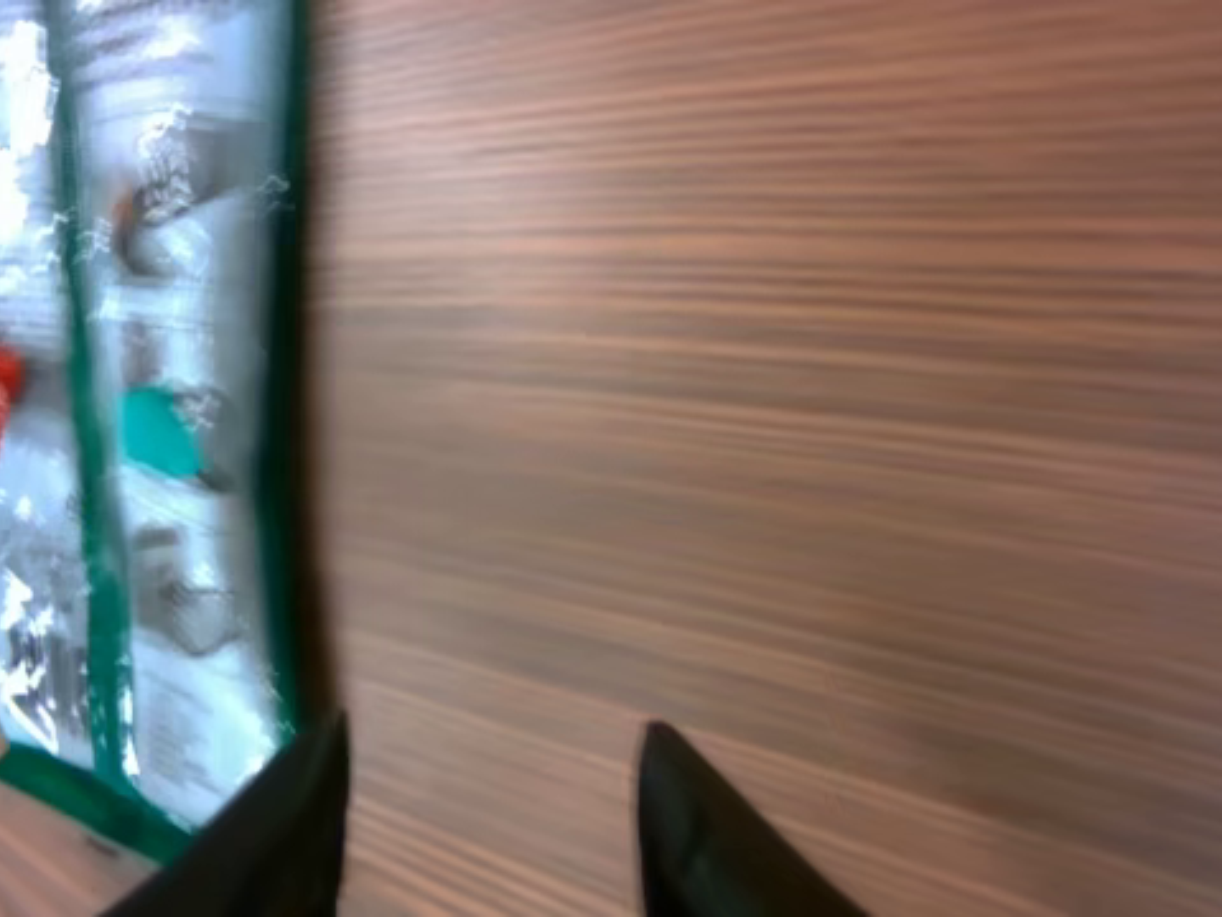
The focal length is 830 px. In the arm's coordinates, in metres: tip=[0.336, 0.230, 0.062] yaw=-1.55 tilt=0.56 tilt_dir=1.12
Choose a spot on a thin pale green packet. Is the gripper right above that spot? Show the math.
Thin pale green packet: at (128, 115)
Spot straight below the gripper: (682, 578)
Error right in the image ≈ -0.132 m
Error up in the image ≈ 0.095 m
Image right, in the arm's axes = (cos(yaw), sin(yaw)) = (cos(-1.55), sin(-1.55)) = (0.021, -1.000)
Image up, in the arm's axes = (-sin(yaw), cos(yaw)) = (1.000, 0.021)
Move = error right × image right + error up × image up = -0.132 × (0.021, -1.000) + 0.095 × (1.000, 0.021) = (0.092, 0.134) m
Target = tip + move = (0.336, 0.230) + (0.092, 0.134) = (0.428, 0.364) m
Length of the move = √(0.092² + 0.134²) = 0.163 m
Lined up (within 0.02 m)? 0.163 ≥ 0.02, so no
